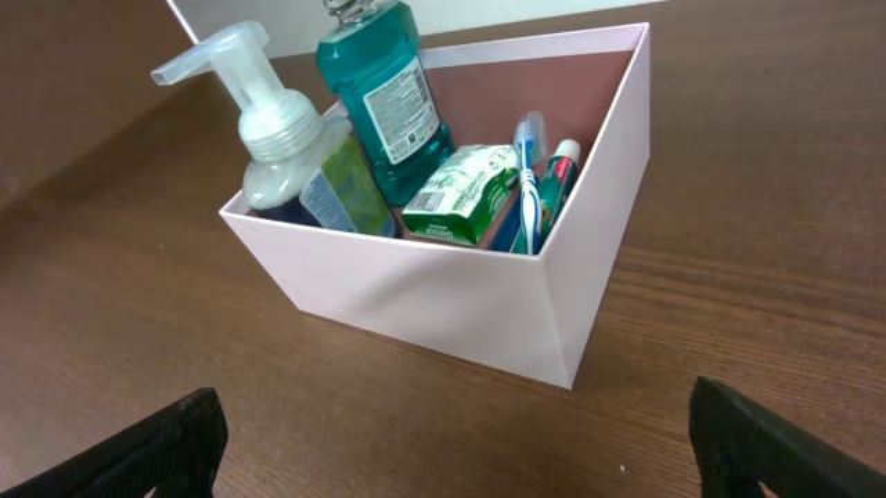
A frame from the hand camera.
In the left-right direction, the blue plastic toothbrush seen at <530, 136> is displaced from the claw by 0.061 m to the right.
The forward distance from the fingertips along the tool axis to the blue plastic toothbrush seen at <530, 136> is 0.241 m.
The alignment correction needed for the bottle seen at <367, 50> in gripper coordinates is 0.047 m to the left and 0.067 m up.
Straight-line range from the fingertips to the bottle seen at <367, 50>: 0.255 m.
